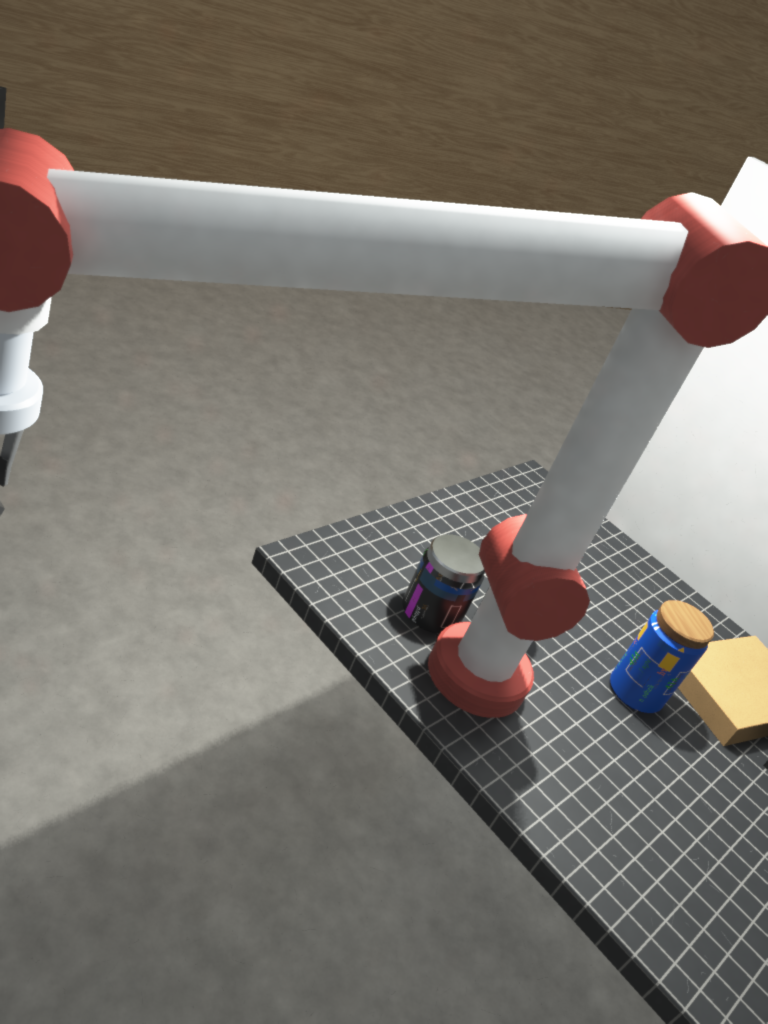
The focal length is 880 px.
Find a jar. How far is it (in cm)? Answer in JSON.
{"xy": [661, 656], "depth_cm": 101.0}
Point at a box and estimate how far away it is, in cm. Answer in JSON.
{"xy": [731, 689], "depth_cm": 109.9}
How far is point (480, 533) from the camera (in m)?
1.251
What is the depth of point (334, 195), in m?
0.637
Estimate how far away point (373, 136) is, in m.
3.835
